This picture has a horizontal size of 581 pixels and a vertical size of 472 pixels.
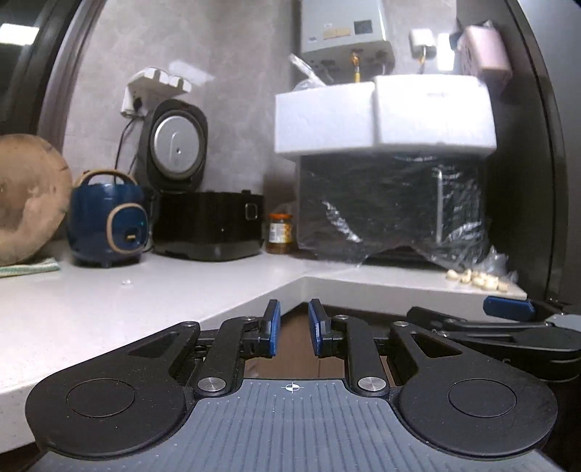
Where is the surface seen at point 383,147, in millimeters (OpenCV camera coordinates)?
(203, -201, 546)

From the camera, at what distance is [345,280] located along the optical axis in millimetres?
476

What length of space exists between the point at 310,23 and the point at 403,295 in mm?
1059

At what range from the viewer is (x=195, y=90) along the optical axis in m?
0.937

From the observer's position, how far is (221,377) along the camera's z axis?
2.46 inches

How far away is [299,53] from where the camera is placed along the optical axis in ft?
3.144

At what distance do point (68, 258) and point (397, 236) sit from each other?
849 mm

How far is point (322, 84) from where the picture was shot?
0.657 metres

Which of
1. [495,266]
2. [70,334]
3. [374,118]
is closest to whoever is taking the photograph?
[70,334]

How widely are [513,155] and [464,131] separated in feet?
0.616

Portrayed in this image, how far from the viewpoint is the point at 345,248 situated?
640 millimetres

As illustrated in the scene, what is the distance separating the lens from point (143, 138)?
2.294 ft

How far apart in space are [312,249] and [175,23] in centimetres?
104.3

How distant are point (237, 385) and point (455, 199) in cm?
59.3

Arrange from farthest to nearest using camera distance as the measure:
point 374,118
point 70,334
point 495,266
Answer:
point 374,118 > point 495,266 > point 70,334

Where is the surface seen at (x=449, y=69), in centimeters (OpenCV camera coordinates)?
(61.7, -66.3, 76.4)

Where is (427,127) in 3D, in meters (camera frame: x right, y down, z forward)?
(0.286, -0.234, 0.480)

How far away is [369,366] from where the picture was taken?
6.7 cm

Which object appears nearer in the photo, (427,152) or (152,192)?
(427,152)

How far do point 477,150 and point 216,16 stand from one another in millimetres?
1255

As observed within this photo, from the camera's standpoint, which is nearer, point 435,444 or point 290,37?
point 435,444

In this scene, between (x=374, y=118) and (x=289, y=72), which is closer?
(x=374, y=118)

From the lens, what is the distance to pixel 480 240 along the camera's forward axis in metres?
0.498
